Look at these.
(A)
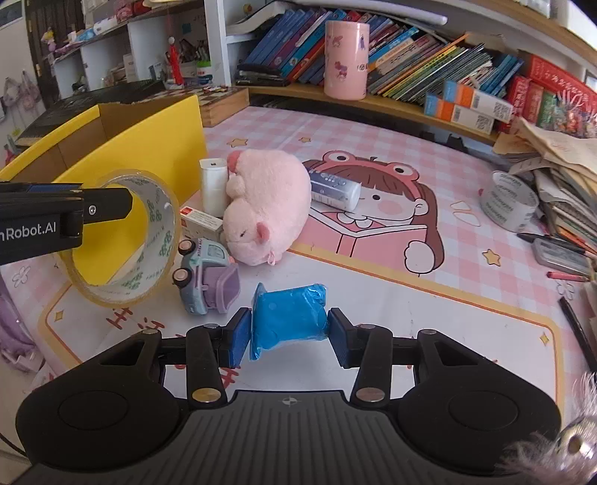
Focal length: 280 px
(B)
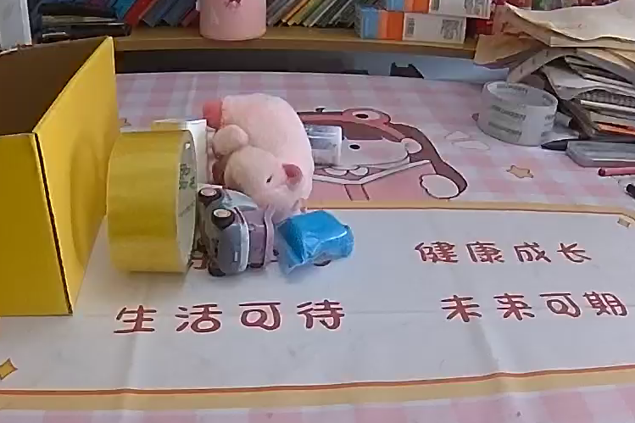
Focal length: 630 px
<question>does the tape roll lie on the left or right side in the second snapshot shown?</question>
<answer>left</answer>
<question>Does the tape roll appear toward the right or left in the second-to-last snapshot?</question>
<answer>right</answer>
